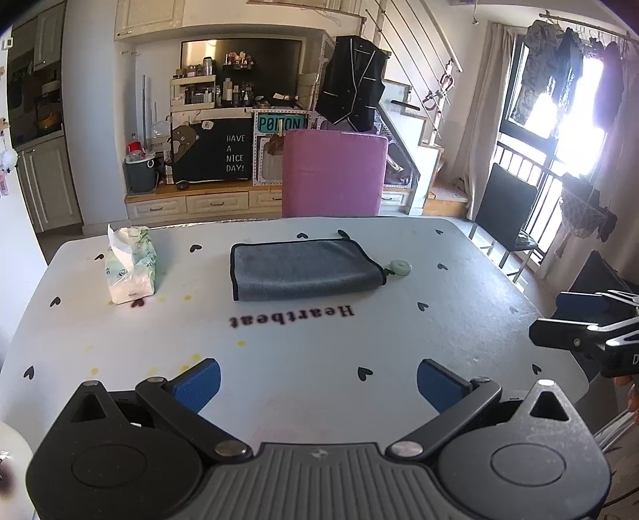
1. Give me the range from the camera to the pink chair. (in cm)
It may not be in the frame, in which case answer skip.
197
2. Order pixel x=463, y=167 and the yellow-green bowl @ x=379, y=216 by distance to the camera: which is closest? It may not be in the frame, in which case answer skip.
skip
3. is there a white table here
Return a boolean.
True
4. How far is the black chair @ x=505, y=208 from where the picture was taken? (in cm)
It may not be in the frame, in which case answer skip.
159
